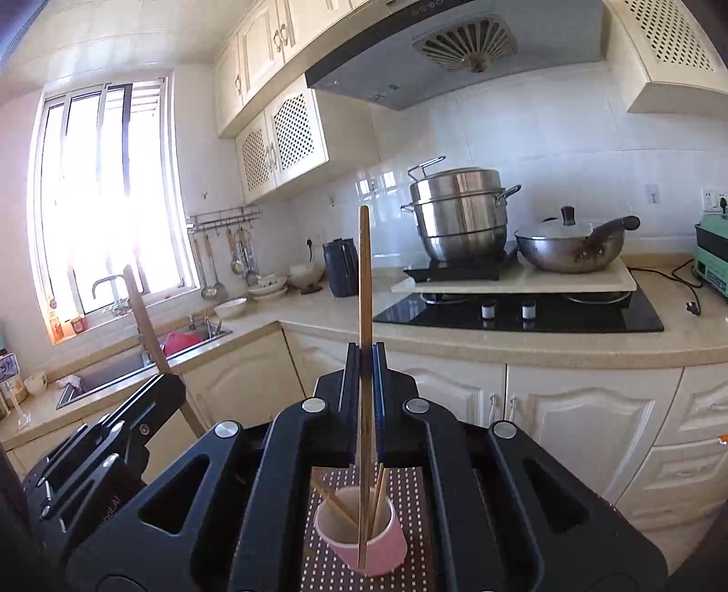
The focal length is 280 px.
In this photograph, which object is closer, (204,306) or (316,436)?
(316,436)

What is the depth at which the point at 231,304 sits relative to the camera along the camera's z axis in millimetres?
1209

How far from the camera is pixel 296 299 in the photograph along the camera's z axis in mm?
1291

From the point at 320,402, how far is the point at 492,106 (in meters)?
1.121

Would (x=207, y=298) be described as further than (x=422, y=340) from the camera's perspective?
Yes

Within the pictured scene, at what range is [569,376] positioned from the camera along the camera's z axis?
409mm

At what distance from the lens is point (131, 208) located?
3.507 feet

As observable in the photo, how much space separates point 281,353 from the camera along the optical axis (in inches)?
40.56

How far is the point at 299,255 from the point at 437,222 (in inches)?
46.86

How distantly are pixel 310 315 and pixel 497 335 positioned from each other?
655mm

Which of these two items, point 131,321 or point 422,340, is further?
point 131,321

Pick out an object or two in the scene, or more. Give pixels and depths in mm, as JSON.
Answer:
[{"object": "black hob", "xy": [523, 314], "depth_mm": 547}]

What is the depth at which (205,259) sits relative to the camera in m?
1.321

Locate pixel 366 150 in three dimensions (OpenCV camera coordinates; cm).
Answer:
(0.4, -56.9, 113.9)

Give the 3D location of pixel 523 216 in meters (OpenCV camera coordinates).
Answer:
(0.574, -0.235, 0.897)

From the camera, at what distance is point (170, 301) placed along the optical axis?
117.7cm

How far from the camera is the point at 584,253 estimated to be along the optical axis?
46.0 cm

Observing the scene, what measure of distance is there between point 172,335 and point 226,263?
1.844ft
